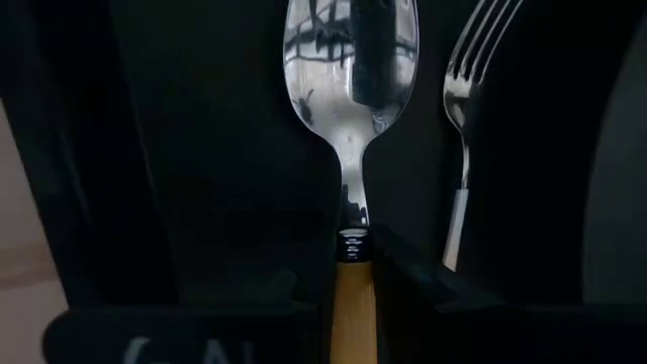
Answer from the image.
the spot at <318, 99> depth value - 10.1cm
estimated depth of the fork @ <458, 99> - 14.1cm
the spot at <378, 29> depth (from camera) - 10.0cm
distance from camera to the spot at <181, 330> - 3.4cm
